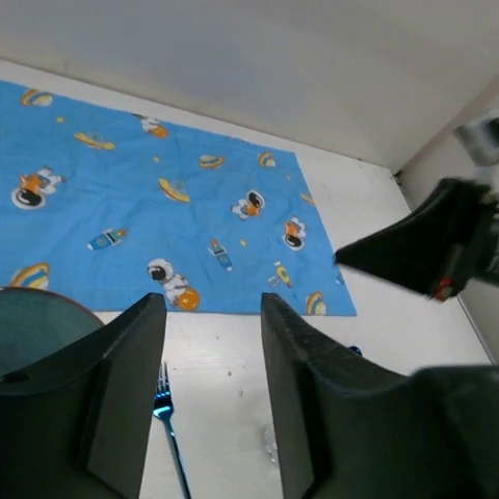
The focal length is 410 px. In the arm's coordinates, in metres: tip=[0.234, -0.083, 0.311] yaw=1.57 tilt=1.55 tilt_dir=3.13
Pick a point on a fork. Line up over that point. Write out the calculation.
Fork: pixel (164, 408)
Going straight down, the gripper lands at: (72, 457)
Gap right in the picture ≈ 0.083 m
Gap up in the picture ≈ 0.055 m
Picture right, in the arm's axes = (cos(yaw), sin(yaw)) = (cos(1.57), sin(1.57)) = (0.001, 1.000)
Picture up, in the arm's axes = (-sin(yaw), cos(yaw)) = (-1.000, 0.001)
Move = gap right × picture right + gap up × picture up = 0.083 × (0.001, 1.000) + 0.055 × (-1.000, 0.001) = (-0.055, 0.083) m
Goal = tip + move = (0.234, -0.083) + (-0.055, 0.083) = (0.179, 0.000) m
Distance to move = √((-0.055)² + 0.083²) = 0.100 m
Lined up already (within 0.02 m)? 0.100 ≥ 0.02, so no
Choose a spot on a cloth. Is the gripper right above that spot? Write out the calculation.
Cloth: pixel (102, 207)
Going straight down, the gripper lands at: (72, 457)
Gap right in the picture ≈ -0.027 m, ignoring height (the point only appears right of the landing spot because of the viewpoint)
Gap up in the picture ≈ 0.299 m
Picture right, in the arm's axes = (cos(yaw), sin(yaw)) = (cos(1.57), sin(1.57)) = (0.001, 1.000)
Picture up, in the arm's axes = (-sin(yaw), cos(yaw)) = (-1.000, 0.001)
Move = gap right × picture right + gap up × picture up = -0.027 × (0.001, 1.000) + 0.299 × (-1.000, 0.001) = (-0.299, -0.027) m
Goal = tip + move = (0.234, -0.083) + (-0.299, -0.027) = (-0.065, -0.110) m
Distance to move = √((-0.299)² + (-0.027)²) = 0.300 m
Lined up (within 0.02 m)? 0.300 ≥ 0.02, so no
